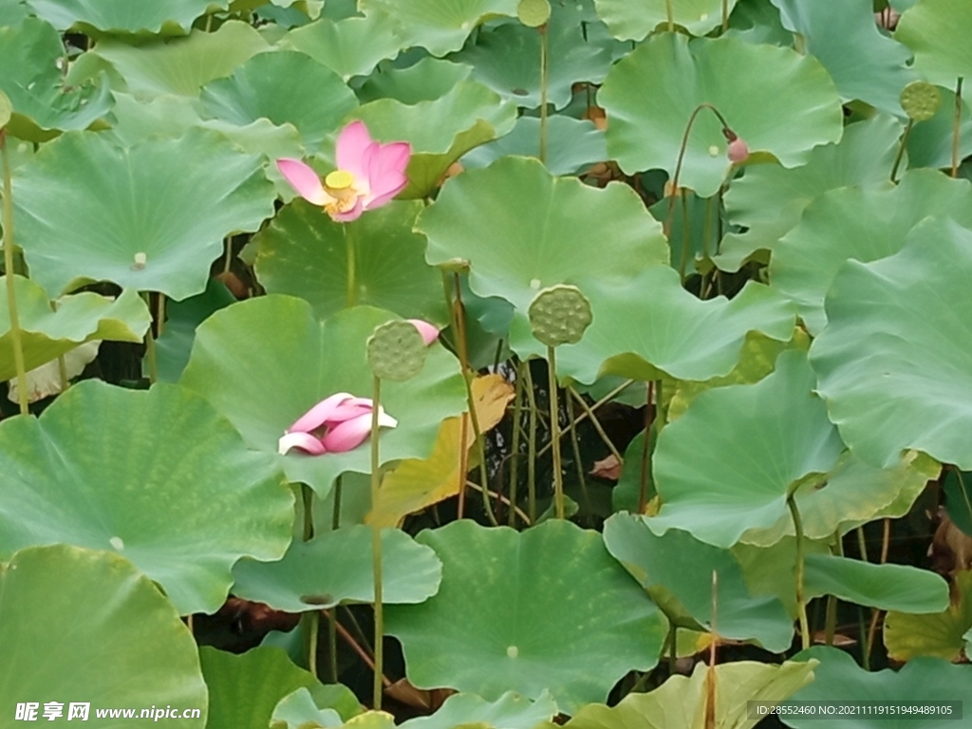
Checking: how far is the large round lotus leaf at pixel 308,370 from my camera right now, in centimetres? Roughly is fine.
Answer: Approximately 330 cm.
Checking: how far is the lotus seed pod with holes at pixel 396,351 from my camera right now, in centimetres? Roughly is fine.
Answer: Approximately 273 cm.
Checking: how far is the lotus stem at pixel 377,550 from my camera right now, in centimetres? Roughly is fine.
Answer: Approximately 291 cm.
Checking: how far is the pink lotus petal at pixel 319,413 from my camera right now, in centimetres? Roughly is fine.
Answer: Approximately 318 cm.
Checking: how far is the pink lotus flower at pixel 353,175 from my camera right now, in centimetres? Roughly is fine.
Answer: Approximately 352 cm.
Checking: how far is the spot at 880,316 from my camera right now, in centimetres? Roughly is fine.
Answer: Approximately 309 cm.
